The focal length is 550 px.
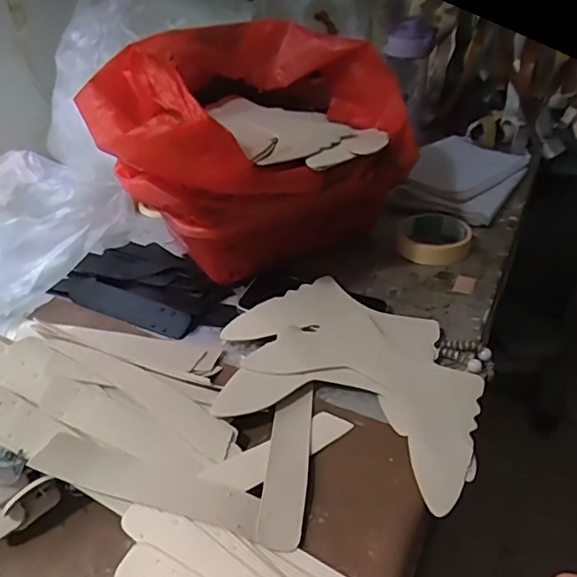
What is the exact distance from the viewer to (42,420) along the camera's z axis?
432 mm

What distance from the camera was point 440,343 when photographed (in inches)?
22.02

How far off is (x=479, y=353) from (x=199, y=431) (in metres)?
0.29

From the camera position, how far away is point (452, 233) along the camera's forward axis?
2.499 ft

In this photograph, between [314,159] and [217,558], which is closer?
[217,558]

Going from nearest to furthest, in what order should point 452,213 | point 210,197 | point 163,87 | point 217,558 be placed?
1. point 217,558
2. point 163,87
3. point 210,197
4. point 452,213

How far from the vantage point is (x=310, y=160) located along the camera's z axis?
54.4 cm

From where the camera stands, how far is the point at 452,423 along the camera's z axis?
0.48 metres

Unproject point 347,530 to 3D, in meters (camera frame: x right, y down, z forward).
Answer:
(0.043, 0.177, 0.405)

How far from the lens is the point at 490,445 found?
1.31 metres

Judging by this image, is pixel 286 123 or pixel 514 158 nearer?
pixel 286 123

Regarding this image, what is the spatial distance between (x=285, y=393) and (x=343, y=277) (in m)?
0.25

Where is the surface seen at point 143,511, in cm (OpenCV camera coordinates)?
(-10.6, 16.3, 40.5)

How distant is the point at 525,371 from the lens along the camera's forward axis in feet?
4.52

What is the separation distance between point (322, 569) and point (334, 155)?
1.236ft

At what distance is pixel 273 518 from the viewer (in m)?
0.41

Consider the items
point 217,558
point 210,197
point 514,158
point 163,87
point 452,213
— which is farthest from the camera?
point 514,158

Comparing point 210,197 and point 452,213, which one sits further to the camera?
point 452,213

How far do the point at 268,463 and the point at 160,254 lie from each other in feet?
1.23

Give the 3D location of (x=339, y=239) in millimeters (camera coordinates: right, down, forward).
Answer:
(61, -59, 668)

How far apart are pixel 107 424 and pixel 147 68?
1.030ft

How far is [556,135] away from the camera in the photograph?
926 millimetres

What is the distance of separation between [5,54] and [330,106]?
55.2 cm
